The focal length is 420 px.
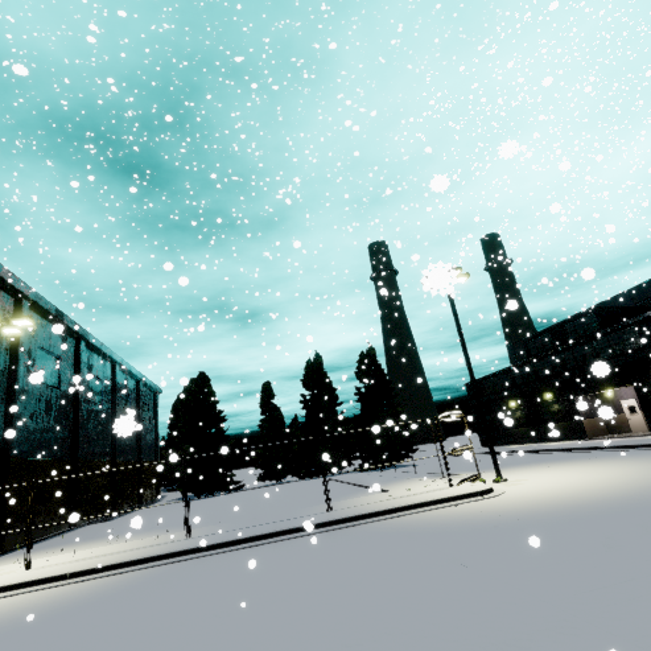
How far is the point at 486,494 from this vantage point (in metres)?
16.4

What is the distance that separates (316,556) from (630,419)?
107ft

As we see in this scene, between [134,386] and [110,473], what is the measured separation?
14053 millimetres

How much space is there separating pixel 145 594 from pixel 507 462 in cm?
2457

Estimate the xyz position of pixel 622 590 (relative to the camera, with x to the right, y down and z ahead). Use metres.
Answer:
(4.29, 3.83, 6.27)

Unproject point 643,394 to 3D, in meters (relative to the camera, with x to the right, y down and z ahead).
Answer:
(22.26, 4.78, 29.79)

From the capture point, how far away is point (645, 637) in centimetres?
497

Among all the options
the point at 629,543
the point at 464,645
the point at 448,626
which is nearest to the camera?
the point at 464,645

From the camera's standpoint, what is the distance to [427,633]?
5.97 meters

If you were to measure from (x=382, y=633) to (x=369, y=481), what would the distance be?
932 inches

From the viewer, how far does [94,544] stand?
21.0 metres

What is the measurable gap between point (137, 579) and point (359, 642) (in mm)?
9099

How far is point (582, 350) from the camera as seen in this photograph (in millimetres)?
34793

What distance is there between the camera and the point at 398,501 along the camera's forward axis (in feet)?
56.7

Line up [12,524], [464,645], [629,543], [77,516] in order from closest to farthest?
1. [464,645]
2. [77,516]
3. [629,543]
4. [12,524]

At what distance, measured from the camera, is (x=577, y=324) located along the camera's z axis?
128ft

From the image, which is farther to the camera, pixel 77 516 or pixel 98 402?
pixel 98 402

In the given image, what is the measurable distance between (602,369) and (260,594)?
8.26 metres

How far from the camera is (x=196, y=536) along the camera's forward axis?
1683cm

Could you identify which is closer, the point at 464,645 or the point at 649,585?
the point at 464,645

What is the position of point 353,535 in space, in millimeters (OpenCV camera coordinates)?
(865, 6526, 13425)

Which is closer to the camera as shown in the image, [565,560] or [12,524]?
[565,560]

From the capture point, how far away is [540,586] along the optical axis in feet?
22.7
